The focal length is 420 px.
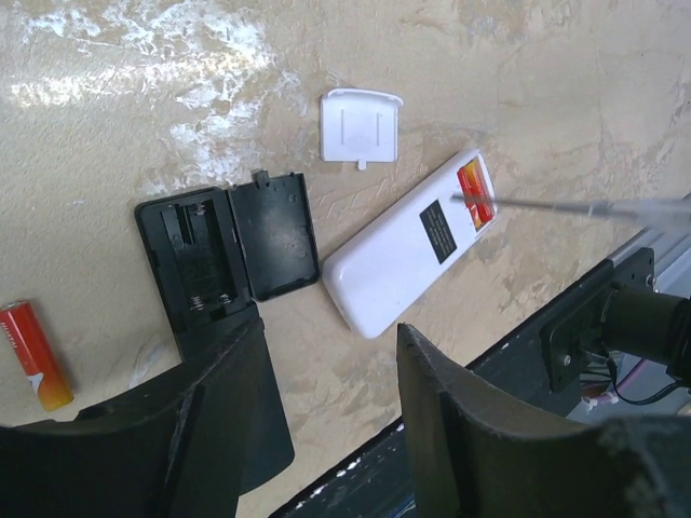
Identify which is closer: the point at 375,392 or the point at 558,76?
the point at 375,392

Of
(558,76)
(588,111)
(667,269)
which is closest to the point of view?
(558,76)

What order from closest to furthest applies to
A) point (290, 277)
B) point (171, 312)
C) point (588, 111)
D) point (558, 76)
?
point (171, 312) < point (290, 277) < point (558, 76) < point (588, 111)

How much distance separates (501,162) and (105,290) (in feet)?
0.85

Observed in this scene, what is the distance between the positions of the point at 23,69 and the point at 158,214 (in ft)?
0.21

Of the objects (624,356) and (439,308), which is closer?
(439,308)

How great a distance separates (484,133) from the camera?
0.932 feet

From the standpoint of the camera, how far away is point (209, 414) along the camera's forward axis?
0.09 metres

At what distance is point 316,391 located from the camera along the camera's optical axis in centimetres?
24.1

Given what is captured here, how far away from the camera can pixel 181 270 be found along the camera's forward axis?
0.586 feet

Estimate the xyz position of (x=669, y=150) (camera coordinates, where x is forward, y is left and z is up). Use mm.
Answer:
(463, -354, 125)

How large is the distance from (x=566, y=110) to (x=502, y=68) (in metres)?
0.09

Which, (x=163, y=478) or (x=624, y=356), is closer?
(x=163, y=478)

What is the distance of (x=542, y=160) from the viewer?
32.8cm

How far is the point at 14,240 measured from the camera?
5.93 inches

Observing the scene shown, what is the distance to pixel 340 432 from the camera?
256mm

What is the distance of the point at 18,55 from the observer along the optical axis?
5.62 inches

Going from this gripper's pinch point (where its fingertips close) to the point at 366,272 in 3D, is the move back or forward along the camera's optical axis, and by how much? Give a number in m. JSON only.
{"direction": "forward", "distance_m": 0.076}

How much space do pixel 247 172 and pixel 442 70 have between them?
0.14 metres

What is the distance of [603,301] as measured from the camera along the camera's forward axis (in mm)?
394

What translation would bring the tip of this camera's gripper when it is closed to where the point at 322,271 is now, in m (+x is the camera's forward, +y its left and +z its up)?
(0.075, 0.008, 0.020)

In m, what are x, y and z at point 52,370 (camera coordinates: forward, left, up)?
(0.158, 0.114, -0.041)

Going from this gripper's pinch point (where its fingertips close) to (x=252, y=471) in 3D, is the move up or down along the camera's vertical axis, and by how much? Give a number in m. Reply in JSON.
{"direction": "down", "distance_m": 0.081}

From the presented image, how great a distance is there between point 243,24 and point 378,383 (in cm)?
21.1

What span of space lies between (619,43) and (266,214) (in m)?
0.36

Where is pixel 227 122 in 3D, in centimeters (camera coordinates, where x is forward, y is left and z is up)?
(18.6, 5.6, 6.2)

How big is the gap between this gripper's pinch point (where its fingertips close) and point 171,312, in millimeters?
75
